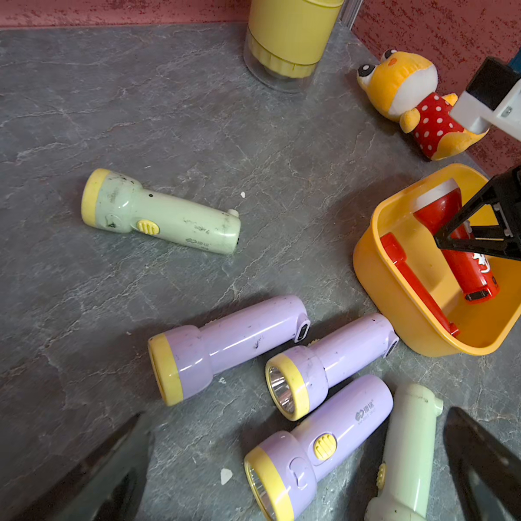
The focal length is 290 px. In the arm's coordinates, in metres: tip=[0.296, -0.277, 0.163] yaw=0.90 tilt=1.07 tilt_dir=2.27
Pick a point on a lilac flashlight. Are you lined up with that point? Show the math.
Lilac flashlight: at (190, 353)
Spot straight below the gripper: (229, 442)
Gap right in the image: about -0.038 m
Gap up in the image: about 0.045 m
Image right, in the arm's axes = (cos(yaw), sin(yaw)) = (cos(0.90), sin(0.90)) = (0.622, 0.783)
Image up, in the arm's axes = (-sin(yaw), cos(yaw)) = (-0.783, 0.622)
Move = gap right * image right + gap up * image up = -0.038 * (0.622, 0.783) + 0.045 * (-0.783, 0.622) = (-0.059, -0.002) m
Target = tip + move = (0.296, -0.277) + (-0.059, -0.002) = (0.237, -0.279) m
Distance to move = sqrt((-0.059)^2 + (-0.002)^2) = 0.059 m
Lined up (within 0.02 m)? 0.059 >= 0.02, so no
